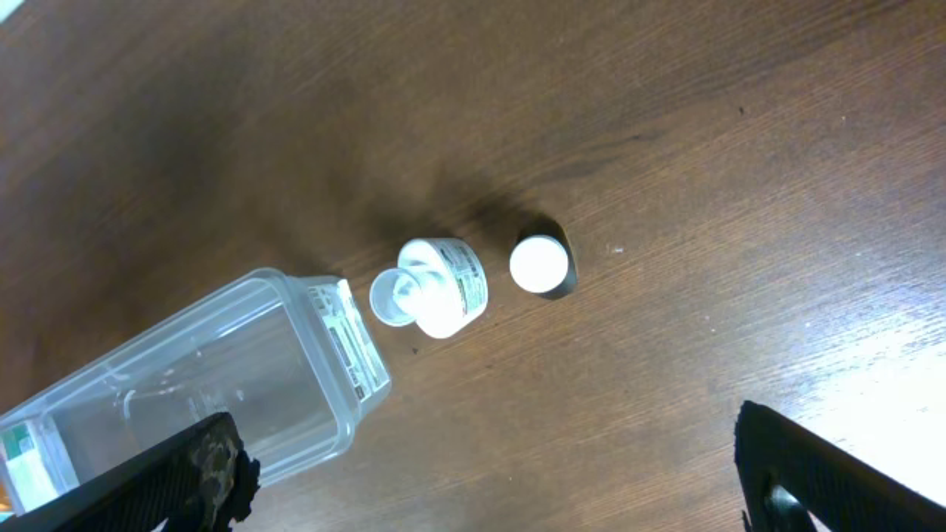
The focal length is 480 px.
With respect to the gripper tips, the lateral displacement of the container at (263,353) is 18.6cm left.
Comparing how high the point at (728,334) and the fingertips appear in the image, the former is higher.
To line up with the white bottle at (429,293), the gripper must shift left.
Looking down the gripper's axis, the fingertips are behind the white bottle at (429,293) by 16.9cm.
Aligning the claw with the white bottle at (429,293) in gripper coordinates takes 2.3cm left and 5.7cm down.
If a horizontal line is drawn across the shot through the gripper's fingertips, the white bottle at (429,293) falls above it.
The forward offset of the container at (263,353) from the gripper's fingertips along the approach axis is 28.3cm.
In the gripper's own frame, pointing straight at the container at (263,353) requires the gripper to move down.
